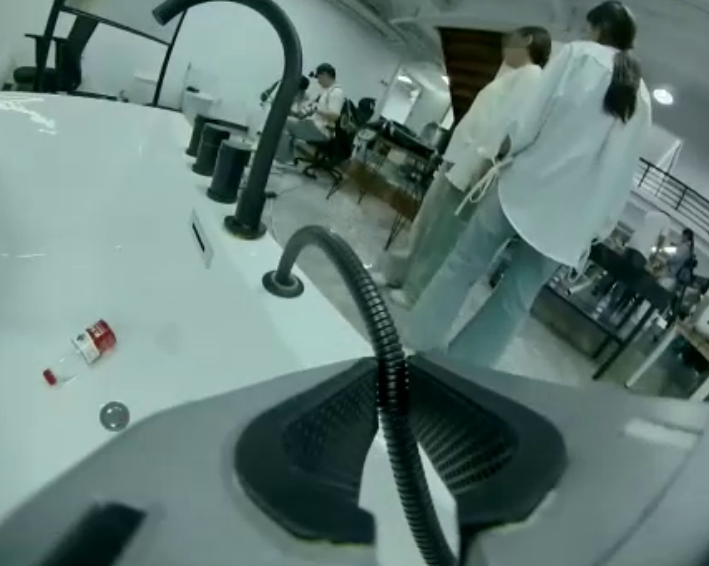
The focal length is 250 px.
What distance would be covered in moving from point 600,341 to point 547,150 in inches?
87.03

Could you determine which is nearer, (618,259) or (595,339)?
(618,259)

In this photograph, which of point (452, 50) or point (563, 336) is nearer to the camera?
point (563, 336)

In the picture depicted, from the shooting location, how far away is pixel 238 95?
2854 mm

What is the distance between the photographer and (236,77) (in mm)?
2656

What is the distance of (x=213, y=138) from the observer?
34.9 cm

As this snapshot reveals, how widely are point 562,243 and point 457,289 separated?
0.44 metres

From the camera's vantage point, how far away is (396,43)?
320.5 centimetres

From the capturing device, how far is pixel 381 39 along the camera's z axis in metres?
3.10

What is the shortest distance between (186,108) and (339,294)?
297.4 centimetres

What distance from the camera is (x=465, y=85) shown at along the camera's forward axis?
297.7 centimetres

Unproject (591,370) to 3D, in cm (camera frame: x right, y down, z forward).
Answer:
(190.5, 82.5, 153.9)

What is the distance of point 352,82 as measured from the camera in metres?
3.52

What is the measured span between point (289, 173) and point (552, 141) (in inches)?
95.81

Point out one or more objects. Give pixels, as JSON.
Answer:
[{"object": "hose", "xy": [389, 364]}]

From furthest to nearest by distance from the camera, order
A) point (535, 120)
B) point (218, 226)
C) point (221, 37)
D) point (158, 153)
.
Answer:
point (221, 37)
point (535, 120)
point (158, 153)
point (218, 226)

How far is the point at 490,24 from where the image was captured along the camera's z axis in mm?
1686

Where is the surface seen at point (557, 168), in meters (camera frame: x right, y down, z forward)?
(0.592, -0.319, 0.543)
